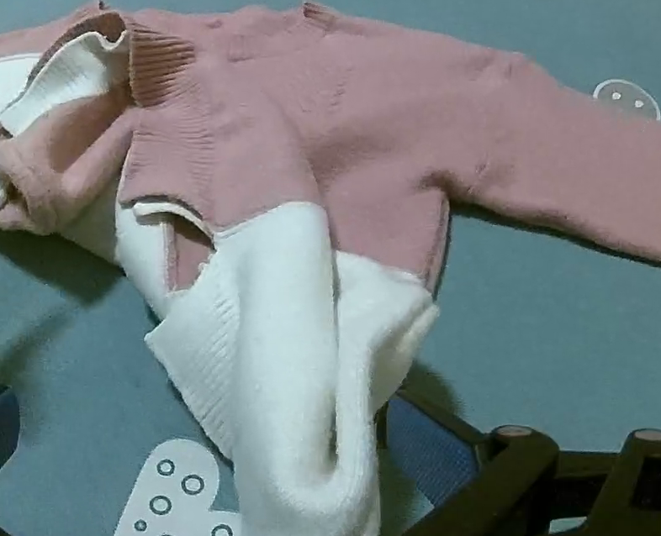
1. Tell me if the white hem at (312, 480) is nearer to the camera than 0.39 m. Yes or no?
yes
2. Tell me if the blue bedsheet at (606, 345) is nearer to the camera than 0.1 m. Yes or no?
no
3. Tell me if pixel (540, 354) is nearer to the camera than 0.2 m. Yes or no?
no
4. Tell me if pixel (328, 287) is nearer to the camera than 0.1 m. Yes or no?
no
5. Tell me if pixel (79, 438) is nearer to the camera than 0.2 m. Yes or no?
no
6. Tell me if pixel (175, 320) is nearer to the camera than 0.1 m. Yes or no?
no
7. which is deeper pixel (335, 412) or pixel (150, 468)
pixel (150, 468)
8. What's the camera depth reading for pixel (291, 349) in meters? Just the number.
0.195
